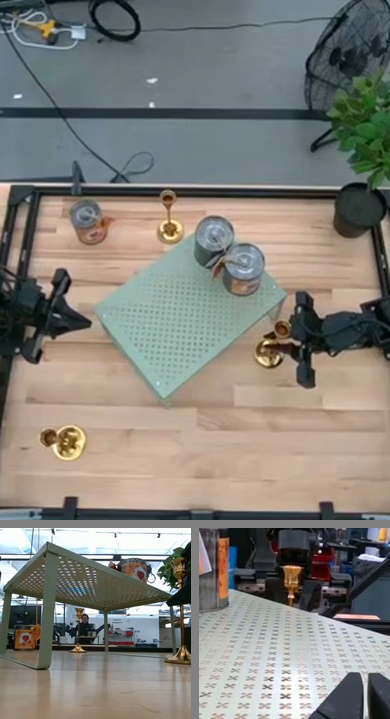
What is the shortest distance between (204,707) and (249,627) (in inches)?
5.67

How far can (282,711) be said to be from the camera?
0.169 m

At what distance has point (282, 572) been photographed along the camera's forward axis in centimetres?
49.2

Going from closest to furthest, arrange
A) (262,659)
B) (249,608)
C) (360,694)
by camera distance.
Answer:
(360,694), (262,659), (249,608)

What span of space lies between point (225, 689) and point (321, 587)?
333 millimetres

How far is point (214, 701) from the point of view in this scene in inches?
7.01

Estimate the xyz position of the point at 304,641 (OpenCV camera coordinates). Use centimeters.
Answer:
(0.9, 1.6, 27.9)

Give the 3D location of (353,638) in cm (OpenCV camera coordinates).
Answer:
(5.7, 1.5, 29.4)

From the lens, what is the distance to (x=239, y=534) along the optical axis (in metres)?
5.105

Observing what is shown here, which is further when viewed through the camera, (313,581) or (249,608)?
(313,581)

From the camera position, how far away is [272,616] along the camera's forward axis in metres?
0.347

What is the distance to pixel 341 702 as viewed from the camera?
79 millimetres

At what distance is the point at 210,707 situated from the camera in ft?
0.565

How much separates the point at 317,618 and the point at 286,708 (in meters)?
0.189

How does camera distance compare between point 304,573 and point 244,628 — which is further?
point 304,573

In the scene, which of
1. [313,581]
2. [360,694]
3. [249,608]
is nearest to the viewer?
[360,694]

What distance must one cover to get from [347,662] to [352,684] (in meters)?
0.151

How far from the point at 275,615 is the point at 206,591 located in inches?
3.04

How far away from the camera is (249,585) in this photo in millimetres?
501

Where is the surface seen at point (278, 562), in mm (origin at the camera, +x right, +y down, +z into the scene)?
(-23, -95, 494)

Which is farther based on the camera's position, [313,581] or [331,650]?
[313,581]

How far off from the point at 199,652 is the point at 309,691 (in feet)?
0.328

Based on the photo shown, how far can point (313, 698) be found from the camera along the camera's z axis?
184mm
